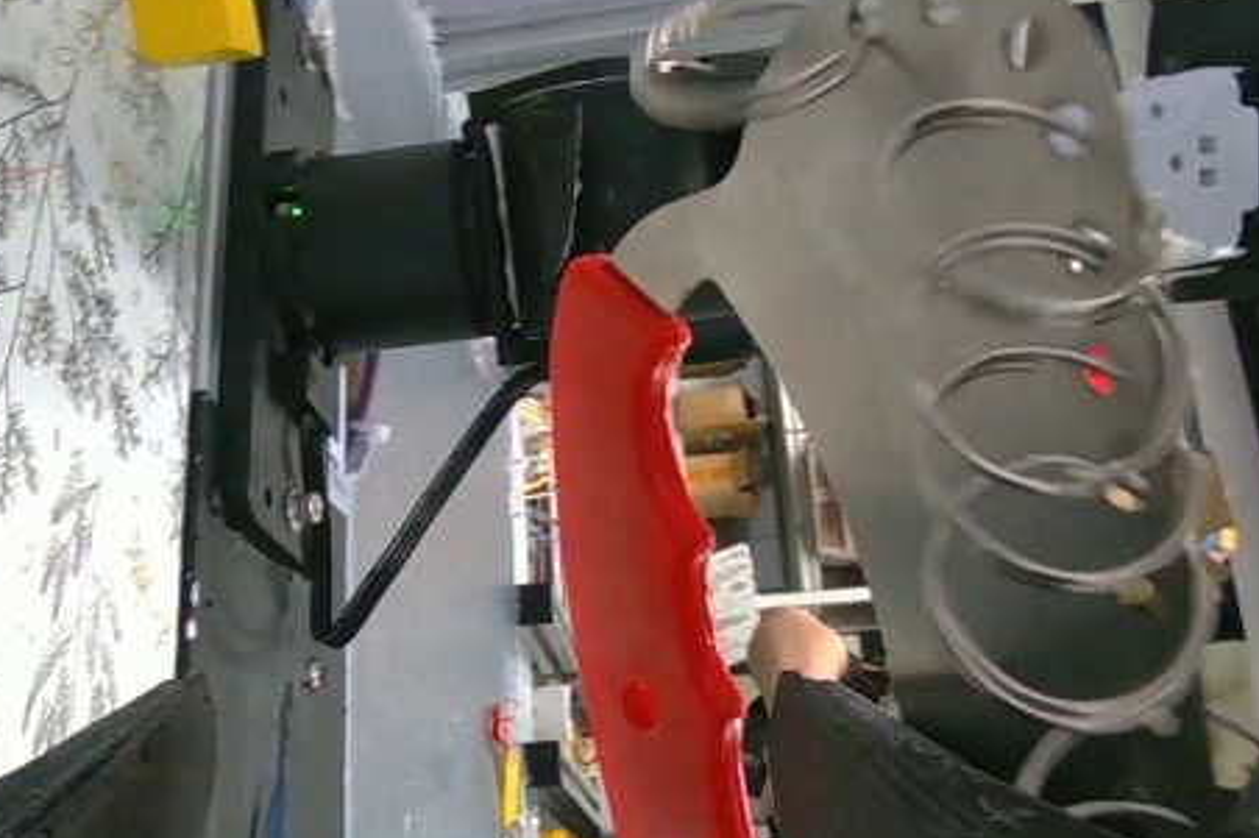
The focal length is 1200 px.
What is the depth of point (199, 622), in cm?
30.9
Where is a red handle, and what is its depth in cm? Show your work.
Location: (658, 683)
Edges: (586, 700), (729, 674)
Span in the image = √((729 - 586)² + (700 - 674)²) = 145 px
Real span ≈ 2.0 cm
Depth = focal length × real span / span in the image = 1200 × 2.0 / 145 = 16.6 cm
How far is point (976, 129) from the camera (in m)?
0.13
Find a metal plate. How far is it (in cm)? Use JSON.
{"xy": [853, 290], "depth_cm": 13.8}
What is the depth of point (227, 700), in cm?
32.4
